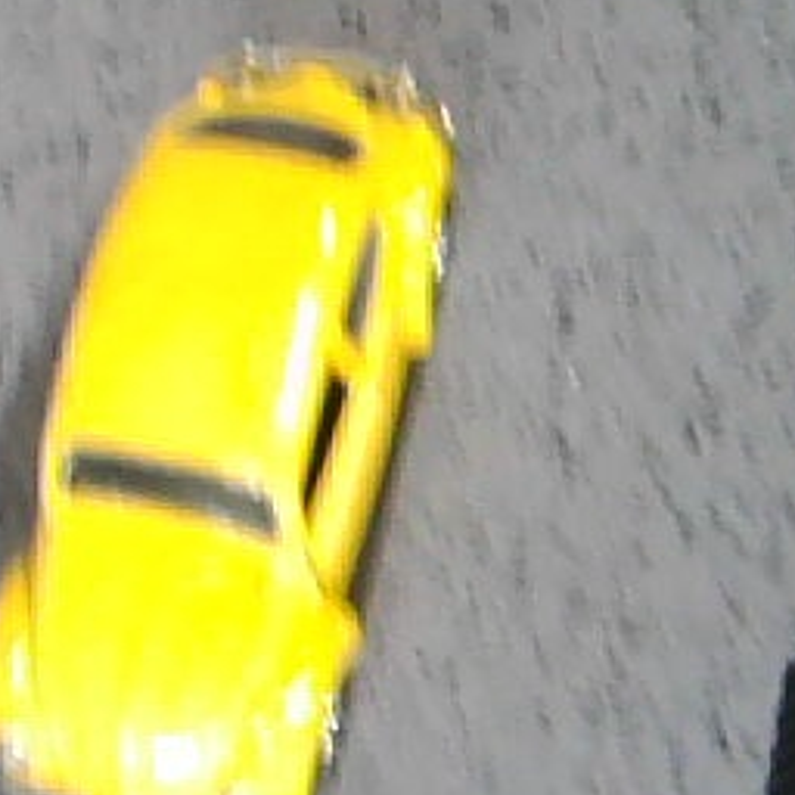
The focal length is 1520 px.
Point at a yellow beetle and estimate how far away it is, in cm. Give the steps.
Location: (172, 635)
Opposite edges: (50, 412), (375, 493)
Span in the image = sqrt((375 - 50)^2 + (493 - 412)^2) = 335 px
Actual span: about 4.4 cm
Depth = focal length * actual span / span in the image = 1520 * 4.4 / 335 = 20.0 cm
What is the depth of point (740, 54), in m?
0.239
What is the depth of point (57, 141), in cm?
25.9
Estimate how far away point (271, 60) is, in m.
0.255
